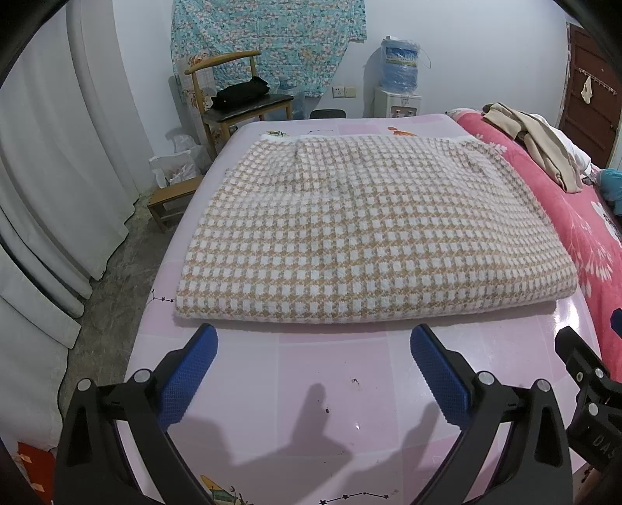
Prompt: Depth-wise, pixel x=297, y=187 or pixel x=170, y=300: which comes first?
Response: pixel x=170, y=300

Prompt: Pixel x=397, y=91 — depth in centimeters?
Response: 115.9 centimetres

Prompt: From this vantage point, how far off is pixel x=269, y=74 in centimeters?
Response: 118.3 centimetres

